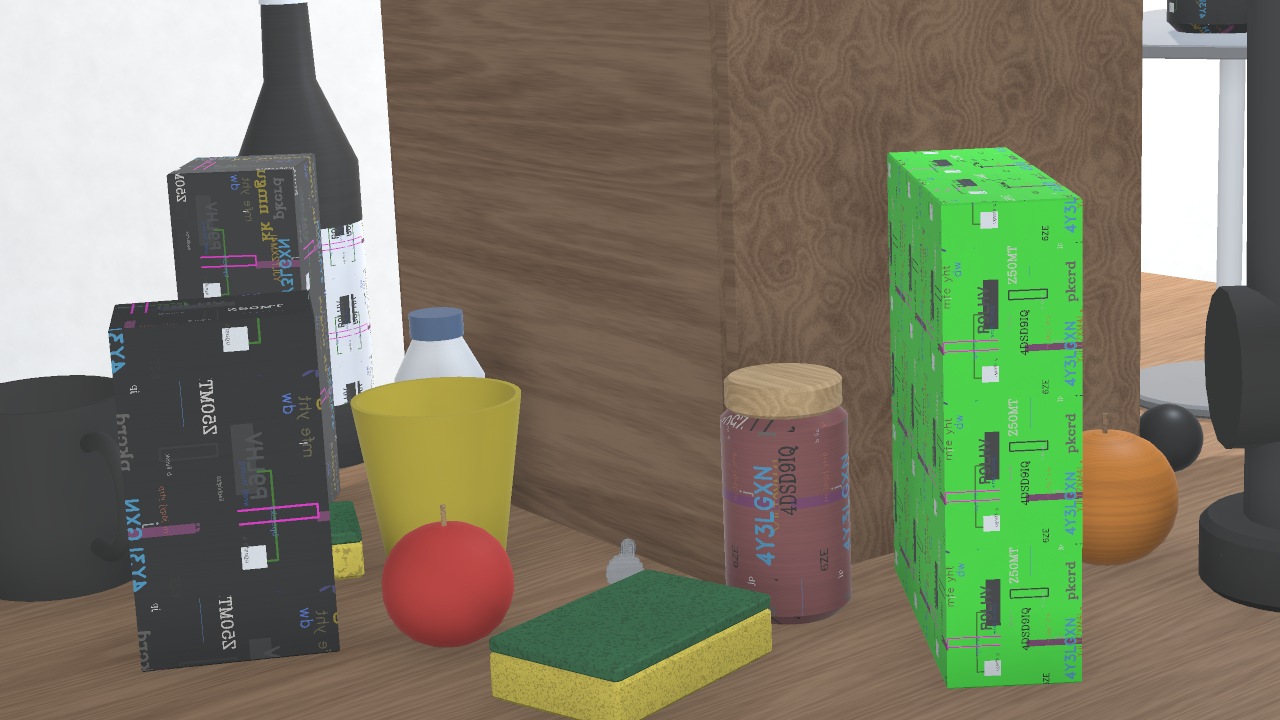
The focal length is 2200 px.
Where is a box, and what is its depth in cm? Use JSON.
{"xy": [987, 412], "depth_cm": 93.2}
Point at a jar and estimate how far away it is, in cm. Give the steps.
Pixel: (787, 489)
Opposite edges: (782, 363), (790, 624)
Apparent size = sqrt((790 - 782)**2 + (624 - 363)**2) = 261 px
Physical size ~ 12.4 cm
Distance from the camera = focal length * physical size / apparent size = 2200 * 12.4 / 261 = 104.5 cm
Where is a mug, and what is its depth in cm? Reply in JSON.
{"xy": [61, 490], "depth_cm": 112.2}
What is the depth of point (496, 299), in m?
1.243
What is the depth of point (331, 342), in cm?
134.3
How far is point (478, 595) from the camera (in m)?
1.014
